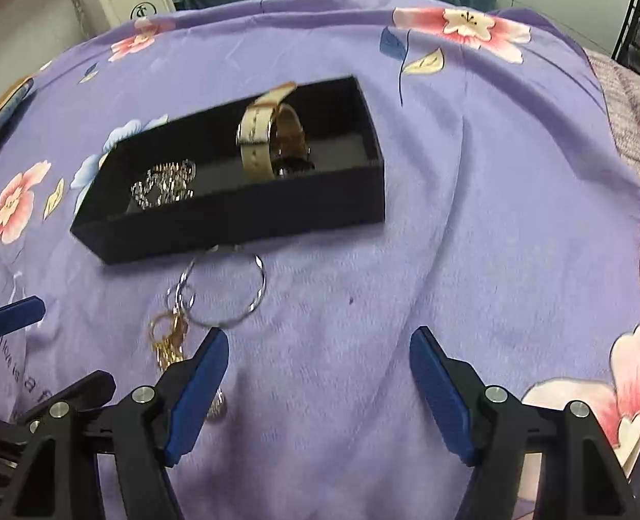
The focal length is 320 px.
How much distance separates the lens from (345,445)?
0.364ft

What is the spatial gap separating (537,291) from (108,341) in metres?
0.238

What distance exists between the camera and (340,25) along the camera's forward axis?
0.311 meters

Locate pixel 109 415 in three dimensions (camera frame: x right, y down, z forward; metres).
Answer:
(-0.060, 0.046, 0.068)

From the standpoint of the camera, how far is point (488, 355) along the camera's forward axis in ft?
0.382

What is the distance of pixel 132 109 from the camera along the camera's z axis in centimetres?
30.9

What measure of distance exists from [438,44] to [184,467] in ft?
1.211

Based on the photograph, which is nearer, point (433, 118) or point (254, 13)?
point (433, 118)

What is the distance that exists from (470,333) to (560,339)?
4.8 cm

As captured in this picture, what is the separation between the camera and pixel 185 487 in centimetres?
10.9

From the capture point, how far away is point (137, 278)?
0.178 metres

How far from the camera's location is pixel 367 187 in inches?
5.66

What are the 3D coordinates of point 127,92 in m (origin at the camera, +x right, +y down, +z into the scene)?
(-0.275, -0.237, 0.340)

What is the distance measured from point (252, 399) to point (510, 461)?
0.108m

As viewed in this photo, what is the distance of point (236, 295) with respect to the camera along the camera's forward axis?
0.523 feet

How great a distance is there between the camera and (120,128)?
0.292 meters

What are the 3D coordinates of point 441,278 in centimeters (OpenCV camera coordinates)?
(5.5, 0.9, 13.6)

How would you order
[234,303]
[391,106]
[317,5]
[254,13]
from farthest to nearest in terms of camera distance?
[254,13], [317,5], [391,106], [234,303]

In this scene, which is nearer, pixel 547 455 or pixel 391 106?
pixel 547 455

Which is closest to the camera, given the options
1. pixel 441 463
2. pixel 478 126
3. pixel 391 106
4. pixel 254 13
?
pixel 441 463

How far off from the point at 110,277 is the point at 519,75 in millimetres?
354

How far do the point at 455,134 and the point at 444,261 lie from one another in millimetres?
98
